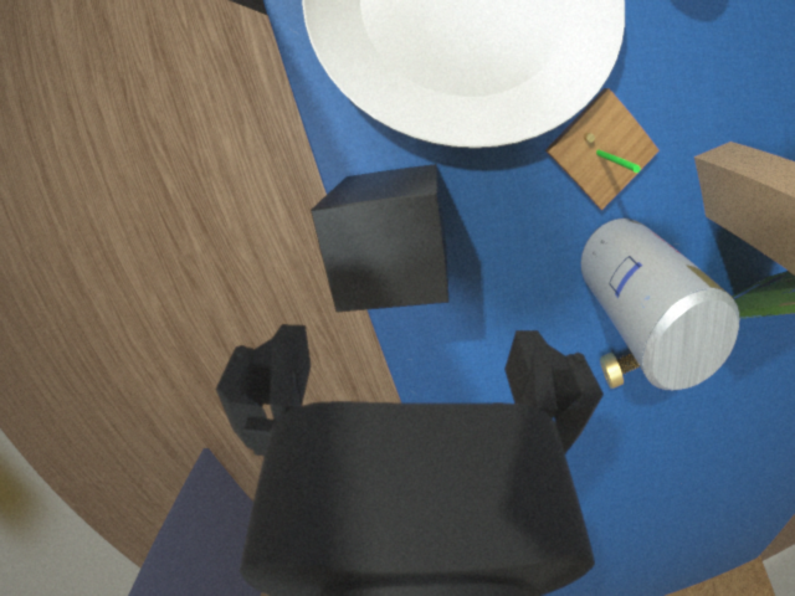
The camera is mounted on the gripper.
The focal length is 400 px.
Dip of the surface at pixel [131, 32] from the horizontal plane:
0 deg
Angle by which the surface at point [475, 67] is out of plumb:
90 deg
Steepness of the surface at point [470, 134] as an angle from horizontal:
43 deg
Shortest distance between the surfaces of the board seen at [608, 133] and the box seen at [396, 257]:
8 cm
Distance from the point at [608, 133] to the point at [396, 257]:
17 cm
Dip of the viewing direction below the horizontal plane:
61 deg
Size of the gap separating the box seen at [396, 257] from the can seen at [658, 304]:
10 cm
